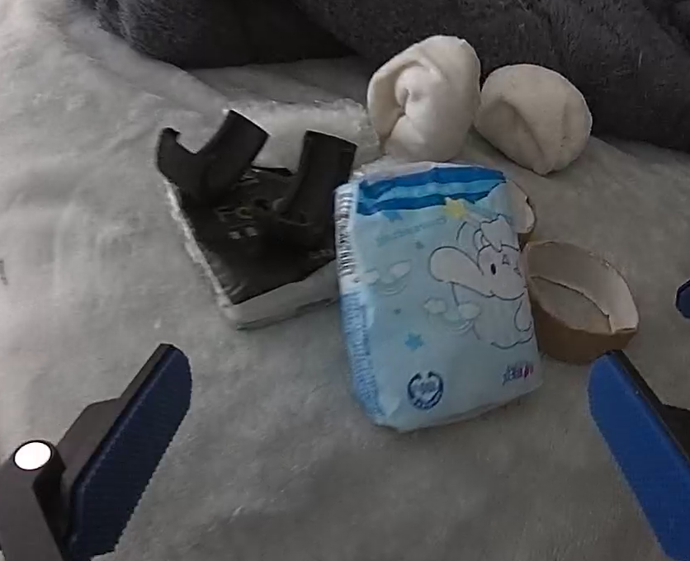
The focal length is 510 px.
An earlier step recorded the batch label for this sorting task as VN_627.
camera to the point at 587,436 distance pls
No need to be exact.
0.15 metres

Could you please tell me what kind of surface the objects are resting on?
A soft, light grey fleecy fabric

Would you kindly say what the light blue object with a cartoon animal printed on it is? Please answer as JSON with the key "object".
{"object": "a plastic-wrapped pack"}

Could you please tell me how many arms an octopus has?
An octopus has eight arms.

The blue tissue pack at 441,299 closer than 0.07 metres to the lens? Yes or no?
No

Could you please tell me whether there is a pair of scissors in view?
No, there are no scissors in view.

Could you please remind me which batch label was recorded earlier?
The batch label recorded earlier was VN_627.

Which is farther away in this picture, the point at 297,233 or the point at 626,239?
The point at 626,239

